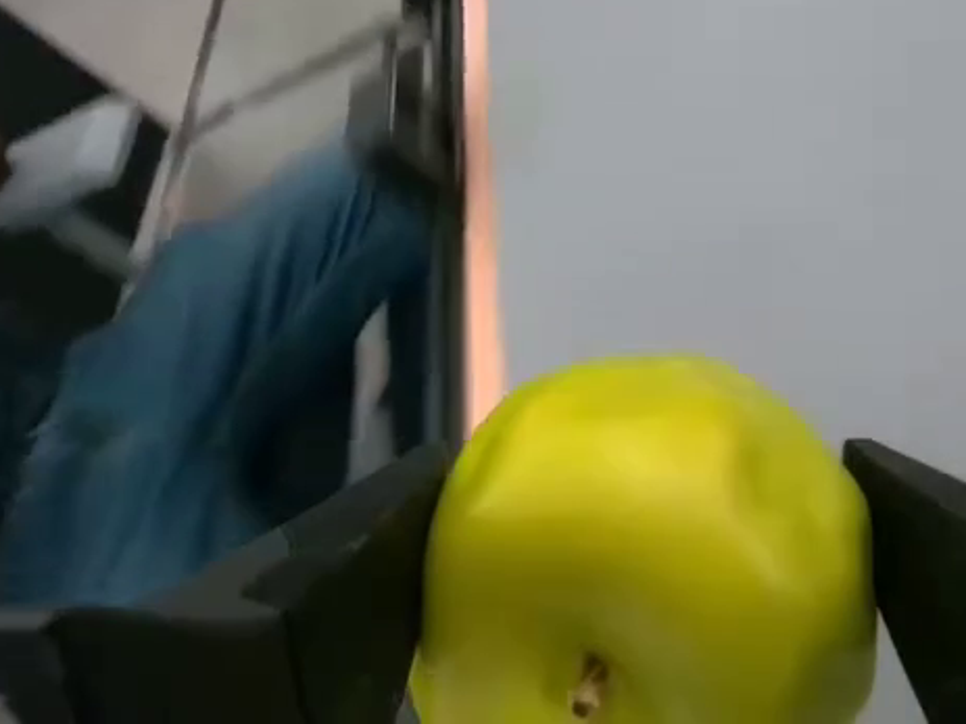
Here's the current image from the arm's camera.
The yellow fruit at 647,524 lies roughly 3.1 cm from the fingertips.
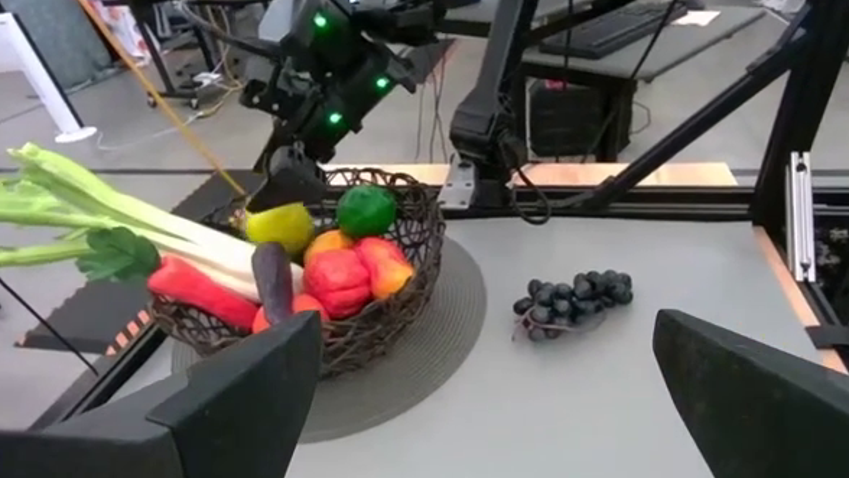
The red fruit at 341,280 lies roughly 39.6 cm from the fingertips.
